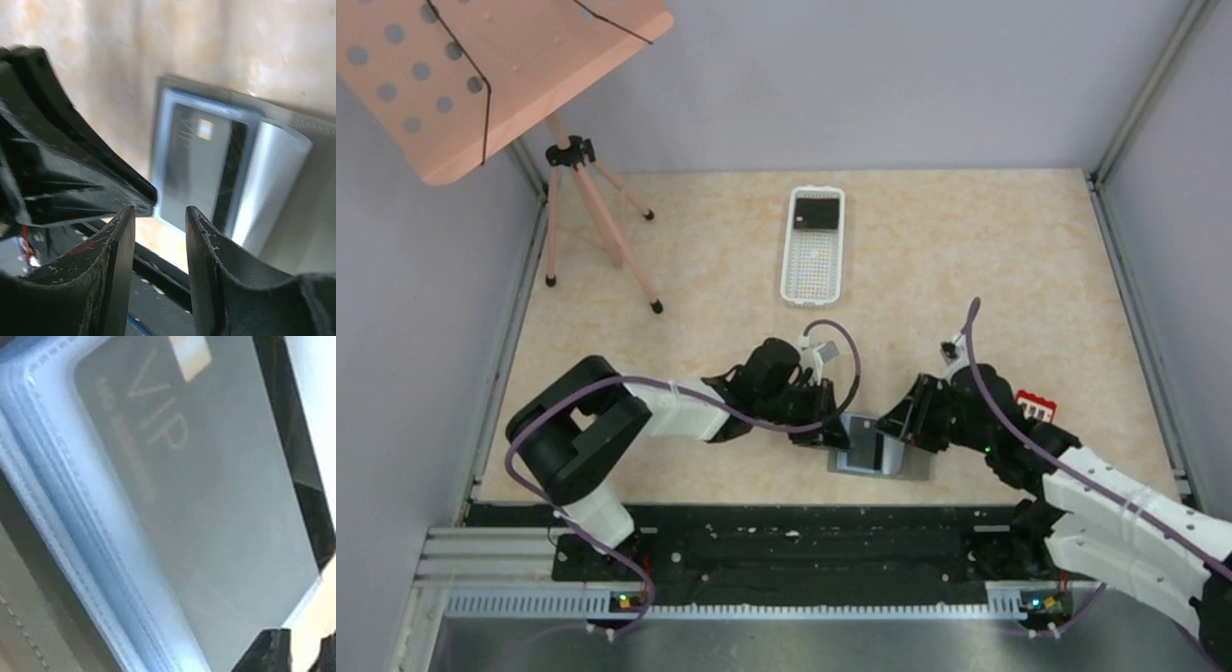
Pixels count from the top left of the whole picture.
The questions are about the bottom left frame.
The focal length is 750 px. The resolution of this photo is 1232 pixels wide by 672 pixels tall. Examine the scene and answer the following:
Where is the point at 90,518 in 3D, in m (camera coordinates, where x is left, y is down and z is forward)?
(0.013, 0.003, 0.132)

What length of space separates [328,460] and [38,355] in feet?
0.282

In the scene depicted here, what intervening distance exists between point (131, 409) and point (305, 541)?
67 millimetres

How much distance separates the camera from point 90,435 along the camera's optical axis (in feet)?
0.427

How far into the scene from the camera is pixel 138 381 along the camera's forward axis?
0.136m

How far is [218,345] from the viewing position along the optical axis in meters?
0.149

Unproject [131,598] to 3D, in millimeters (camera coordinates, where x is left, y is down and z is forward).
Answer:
(6, 18, 143)

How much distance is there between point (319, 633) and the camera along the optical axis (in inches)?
8.97

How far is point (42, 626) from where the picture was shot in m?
0.143

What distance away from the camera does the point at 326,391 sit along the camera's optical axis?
0.568ft

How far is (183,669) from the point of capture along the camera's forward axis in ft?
0.519

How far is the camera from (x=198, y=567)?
156 mm

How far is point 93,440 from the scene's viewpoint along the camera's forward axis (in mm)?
131

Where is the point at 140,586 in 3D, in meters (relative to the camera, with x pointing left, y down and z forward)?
(0.005, 0.016, 0.145)

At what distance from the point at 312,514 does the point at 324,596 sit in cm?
5.2
